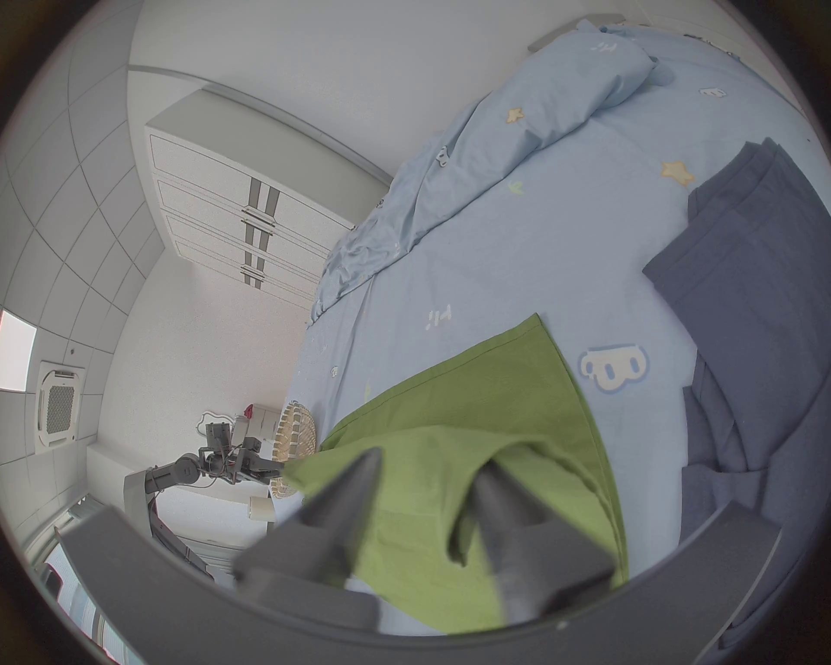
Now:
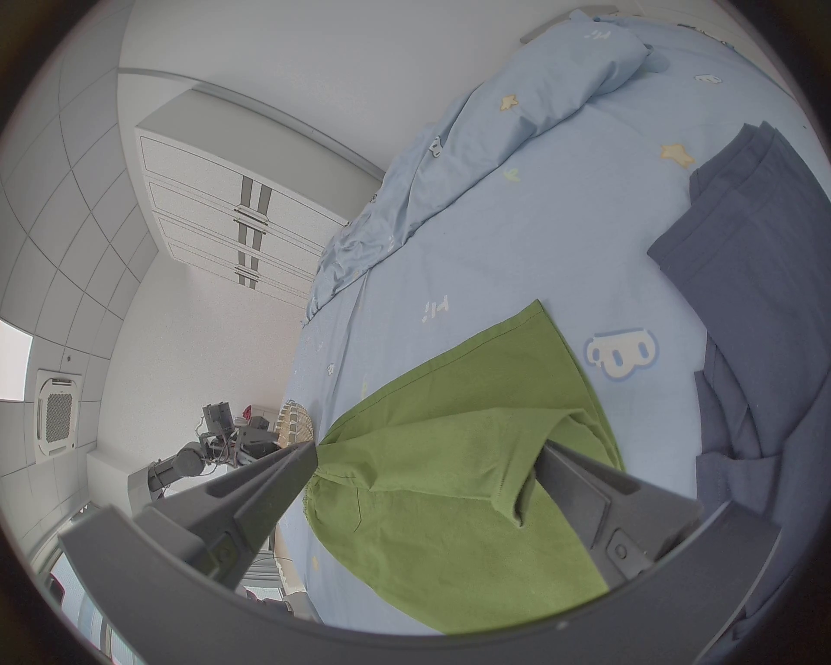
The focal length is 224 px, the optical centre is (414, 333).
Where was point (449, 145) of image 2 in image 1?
[455, 156]
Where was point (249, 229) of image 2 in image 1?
[257, 230]
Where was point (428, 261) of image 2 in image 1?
[432, 270]
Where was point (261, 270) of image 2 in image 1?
[267, 271]
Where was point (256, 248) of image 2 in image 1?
[262, 249]
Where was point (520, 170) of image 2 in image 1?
[524, 183]
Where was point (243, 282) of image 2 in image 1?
[249, 282]
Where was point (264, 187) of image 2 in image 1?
[272, 189]
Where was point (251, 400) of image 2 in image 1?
[253, 399]
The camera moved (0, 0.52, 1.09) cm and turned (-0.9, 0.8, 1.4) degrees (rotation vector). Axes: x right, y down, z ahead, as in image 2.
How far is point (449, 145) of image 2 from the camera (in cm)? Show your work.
Match in image 1: (455, 156)
Lens distortion: too large to triangulate
Depth: about 35.6 cm
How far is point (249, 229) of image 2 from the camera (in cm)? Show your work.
Match in image 1: (257, 230)
Lens distortion: too large to triangulate
Depth: about 122.4 cm
